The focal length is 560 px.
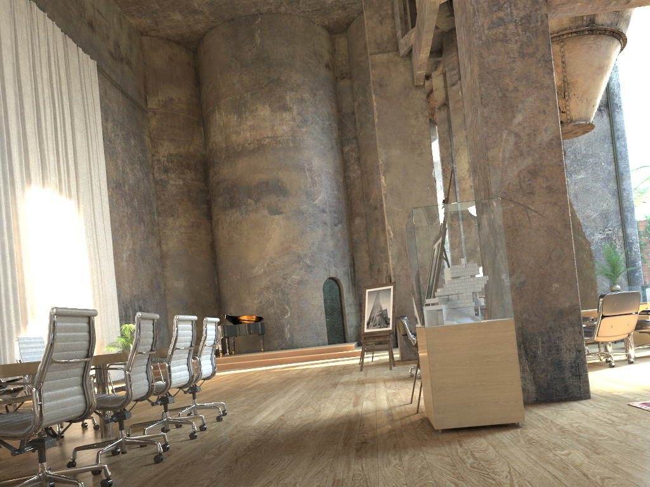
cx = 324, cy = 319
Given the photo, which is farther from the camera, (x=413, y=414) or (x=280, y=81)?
(x=280, y=81)

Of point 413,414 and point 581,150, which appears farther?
point 581,150

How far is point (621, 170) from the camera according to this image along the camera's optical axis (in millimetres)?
26094

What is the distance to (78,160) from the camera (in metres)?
13.6

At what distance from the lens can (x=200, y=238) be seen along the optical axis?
65.2 feet

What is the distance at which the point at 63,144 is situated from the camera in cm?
1296

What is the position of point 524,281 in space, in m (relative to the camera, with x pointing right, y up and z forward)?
(1.65, 0.31, 4.62)

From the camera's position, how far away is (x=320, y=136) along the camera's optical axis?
19.1 metres

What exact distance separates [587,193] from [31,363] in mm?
10666

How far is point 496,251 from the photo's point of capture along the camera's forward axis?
54.6m

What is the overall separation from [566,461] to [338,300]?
1656 centimetres

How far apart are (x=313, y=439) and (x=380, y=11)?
1083 centimetres

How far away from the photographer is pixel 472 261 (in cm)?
5670

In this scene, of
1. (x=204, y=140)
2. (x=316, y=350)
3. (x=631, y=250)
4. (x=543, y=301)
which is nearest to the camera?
(x=543, y=301)

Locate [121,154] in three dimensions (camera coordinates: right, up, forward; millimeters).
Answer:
(-6041, 4888, 16565)

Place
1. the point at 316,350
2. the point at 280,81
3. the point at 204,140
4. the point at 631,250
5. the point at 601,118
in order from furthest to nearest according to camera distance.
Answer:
the point at 631,250
the point at 204,140
the point at 280,81
the point at 316,350
the point at 601,118

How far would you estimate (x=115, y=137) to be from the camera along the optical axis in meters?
16.3

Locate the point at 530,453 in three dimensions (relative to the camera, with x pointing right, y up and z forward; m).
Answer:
(1.11, -0.72, 3.00)

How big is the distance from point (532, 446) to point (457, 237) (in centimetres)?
5521

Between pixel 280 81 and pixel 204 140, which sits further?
pixel 204 140

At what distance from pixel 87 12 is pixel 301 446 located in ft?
52.7

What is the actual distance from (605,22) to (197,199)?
14.5 m

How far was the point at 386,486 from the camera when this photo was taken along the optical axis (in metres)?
2.65
